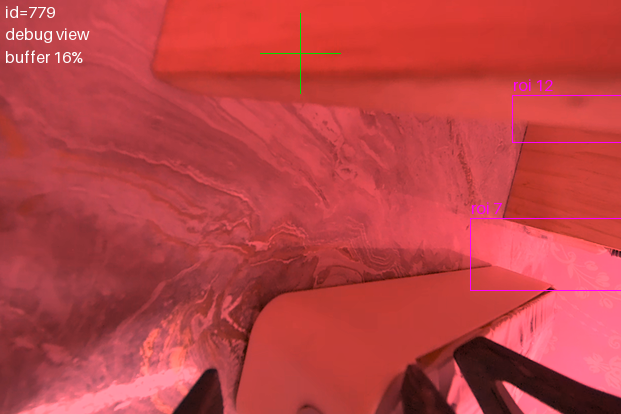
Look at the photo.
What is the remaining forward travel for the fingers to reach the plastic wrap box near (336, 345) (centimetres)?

1.6

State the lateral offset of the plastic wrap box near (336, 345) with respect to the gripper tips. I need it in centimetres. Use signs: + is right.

+0.8

